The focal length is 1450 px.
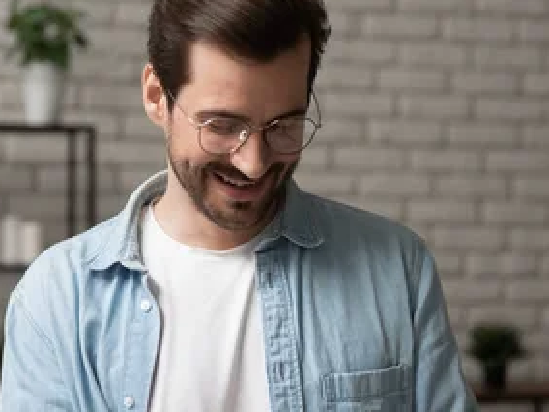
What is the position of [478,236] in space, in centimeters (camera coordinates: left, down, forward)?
(-68, 10, 489)

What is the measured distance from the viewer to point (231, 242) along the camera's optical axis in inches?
68.3

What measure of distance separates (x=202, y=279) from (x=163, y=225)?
9 cm

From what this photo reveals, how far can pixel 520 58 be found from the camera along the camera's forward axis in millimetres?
4933

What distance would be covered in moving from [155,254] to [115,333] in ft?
0.38

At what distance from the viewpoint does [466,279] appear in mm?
4871

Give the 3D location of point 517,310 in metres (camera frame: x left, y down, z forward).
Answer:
(-0.82, 0.35, 4.92)

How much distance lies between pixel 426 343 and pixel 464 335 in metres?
3.20

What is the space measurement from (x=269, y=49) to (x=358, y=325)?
340 millimetres

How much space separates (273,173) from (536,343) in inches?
135

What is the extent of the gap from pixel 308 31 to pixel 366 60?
3.16 metres

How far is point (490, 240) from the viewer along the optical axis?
4899 millimetres

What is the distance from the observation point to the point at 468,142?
16.0ft

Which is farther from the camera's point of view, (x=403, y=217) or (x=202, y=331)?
(x=403, y=217)

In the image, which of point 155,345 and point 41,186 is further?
point 41,186

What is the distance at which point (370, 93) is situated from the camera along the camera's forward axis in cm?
480

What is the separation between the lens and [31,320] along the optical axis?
1.70 m

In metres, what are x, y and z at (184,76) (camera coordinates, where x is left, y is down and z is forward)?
(0.10, -0.15, 1.65)

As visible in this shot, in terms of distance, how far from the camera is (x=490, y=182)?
491cm

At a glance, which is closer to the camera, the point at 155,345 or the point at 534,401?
the point at 155,345

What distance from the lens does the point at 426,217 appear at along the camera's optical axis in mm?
4841
